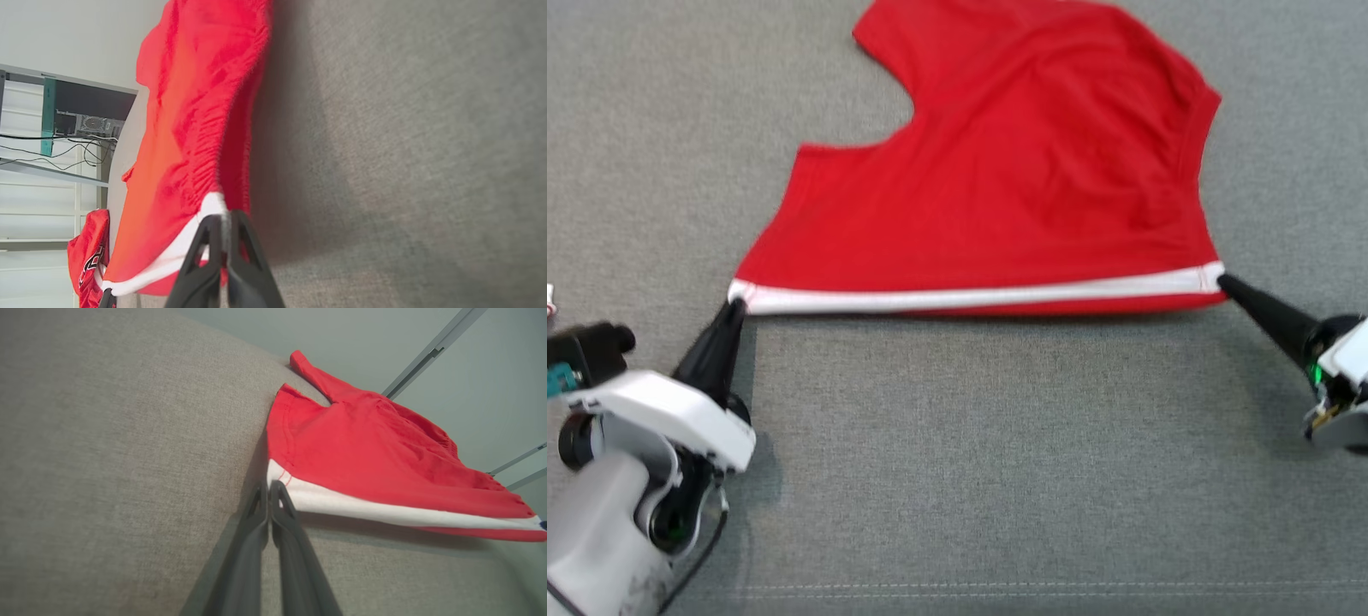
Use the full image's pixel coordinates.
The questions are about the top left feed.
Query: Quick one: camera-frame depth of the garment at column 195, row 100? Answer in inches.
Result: Roughly 6.6 inches from the viewpoint.
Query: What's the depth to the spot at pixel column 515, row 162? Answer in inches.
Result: It's roughly 4.2 inches from the lens.
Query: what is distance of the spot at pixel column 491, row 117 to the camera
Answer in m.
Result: I'd estimate 0.111 meters.
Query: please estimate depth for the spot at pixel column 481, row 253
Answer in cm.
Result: The spot at pixel column 481, row 253 sits about 10.9 centimeters away.
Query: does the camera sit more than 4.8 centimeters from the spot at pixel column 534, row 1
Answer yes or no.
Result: yes
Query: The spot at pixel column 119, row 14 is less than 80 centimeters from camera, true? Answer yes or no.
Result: yes
